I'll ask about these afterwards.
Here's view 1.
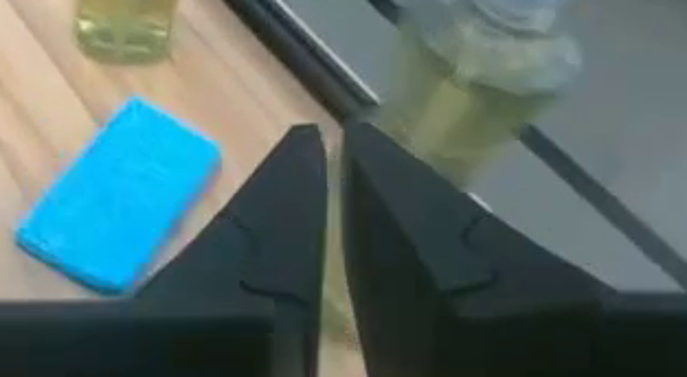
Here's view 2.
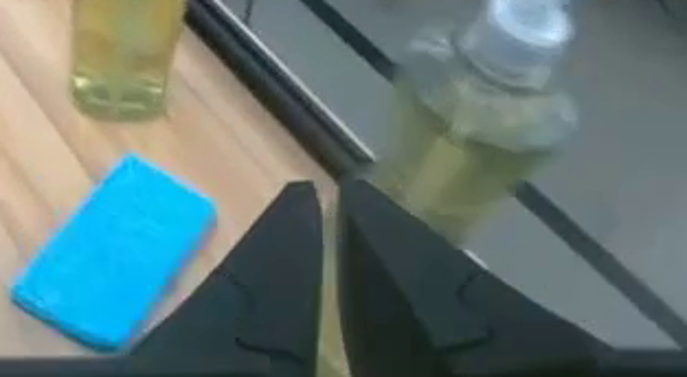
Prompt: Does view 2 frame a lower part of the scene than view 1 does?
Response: no

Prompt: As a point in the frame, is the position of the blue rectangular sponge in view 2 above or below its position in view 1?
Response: below

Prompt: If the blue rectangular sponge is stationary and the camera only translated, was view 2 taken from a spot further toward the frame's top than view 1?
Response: yes

